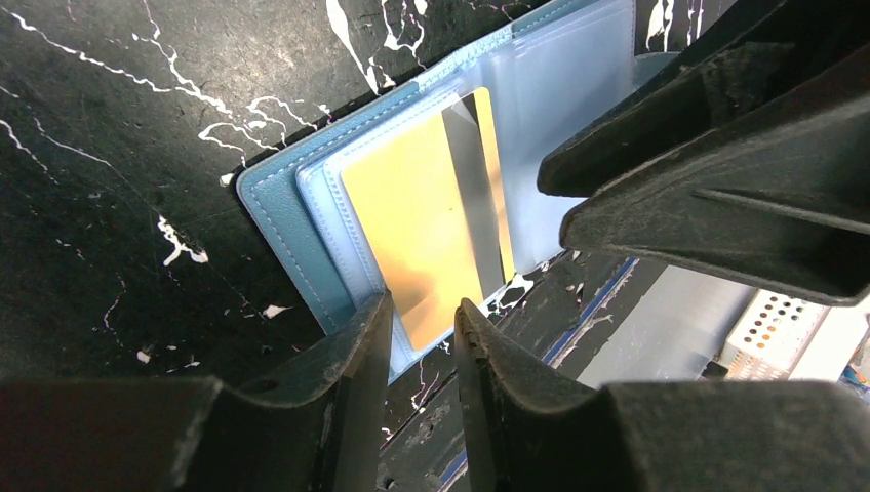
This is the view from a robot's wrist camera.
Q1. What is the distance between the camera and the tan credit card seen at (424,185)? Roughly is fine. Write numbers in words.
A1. fourteen centimetres

